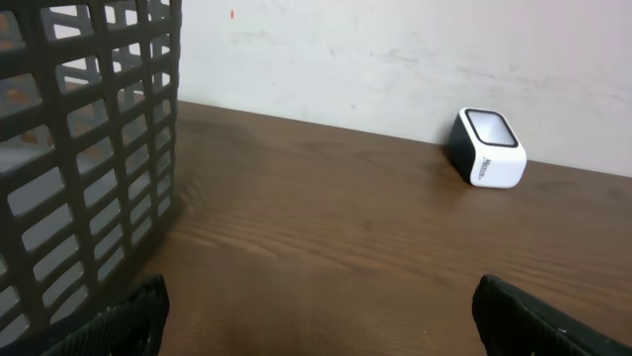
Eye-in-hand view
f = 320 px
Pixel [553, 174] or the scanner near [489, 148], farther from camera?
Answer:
Pixel [553, 174].
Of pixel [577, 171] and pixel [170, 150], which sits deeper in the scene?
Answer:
Pixel [577, 171].
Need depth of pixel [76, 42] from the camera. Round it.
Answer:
6 inches.
